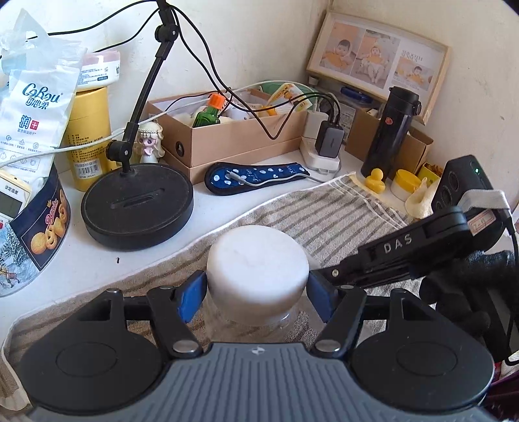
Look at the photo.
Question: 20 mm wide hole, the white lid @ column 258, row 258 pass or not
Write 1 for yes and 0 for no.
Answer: 0

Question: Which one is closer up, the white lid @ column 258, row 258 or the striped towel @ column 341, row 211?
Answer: white lid

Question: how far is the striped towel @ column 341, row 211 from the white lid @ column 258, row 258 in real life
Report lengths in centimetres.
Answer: 29

